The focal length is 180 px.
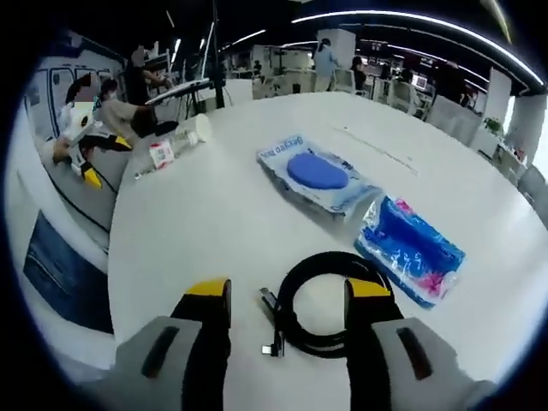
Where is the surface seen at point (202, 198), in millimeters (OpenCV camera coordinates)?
(-126, -1, 259)

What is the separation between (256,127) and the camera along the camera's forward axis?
0.474m

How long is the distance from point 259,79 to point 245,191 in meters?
5.365

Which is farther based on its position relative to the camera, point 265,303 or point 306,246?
point 306,246

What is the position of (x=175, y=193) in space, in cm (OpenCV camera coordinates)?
(-18.8, -1.0, 27.2)

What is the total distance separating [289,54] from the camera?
3.964 m

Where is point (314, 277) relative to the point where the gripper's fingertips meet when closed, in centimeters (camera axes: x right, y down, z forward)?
(1.9, 2.3, 3.8)

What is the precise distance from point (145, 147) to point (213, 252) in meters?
0.525

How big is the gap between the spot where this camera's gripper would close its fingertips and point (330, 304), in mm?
56

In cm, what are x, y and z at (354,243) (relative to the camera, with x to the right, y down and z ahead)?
(8.1, 5.2, 19.4)

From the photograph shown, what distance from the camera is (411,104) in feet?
5.958

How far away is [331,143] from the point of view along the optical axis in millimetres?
385

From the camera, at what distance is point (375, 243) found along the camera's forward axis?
0.180 metres

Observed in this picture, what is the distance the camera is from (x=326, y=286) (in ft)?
0.518

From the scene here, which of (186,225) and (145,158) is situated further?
(145,158)

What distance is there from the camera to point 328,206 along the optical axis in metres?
0.209

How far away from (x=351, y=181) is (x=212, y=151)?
30.0 cm

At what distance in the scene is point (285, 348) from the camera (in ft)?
0.374

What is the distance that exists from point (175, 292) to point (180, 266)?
33 mm

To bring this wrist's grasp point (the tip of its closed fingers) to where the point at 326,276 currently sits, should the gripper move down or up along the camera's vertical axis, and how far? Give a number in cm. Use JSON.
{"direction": "down", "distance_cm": 2.3}

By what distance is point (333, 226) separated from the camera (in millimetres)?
213

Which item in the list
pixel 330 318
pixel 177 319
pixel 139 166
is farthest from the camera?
pixel 139 166

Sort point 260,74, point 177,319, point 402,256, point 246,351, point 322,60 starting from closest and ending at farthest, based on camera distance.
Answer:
1. point 177,319
2. point 246,351
3. point 402,256
4. point 322,60
5. point 260,74

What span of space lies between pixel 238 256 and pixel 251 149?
9.81 inches

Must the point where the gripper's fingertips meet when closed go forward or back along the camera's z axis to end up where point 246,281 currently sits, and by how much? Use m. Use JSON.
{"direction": "forward", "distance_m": 0.037}

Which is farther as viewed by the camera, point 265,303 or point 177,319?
point 265,303

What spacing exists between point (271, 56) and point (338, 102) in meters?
5.008
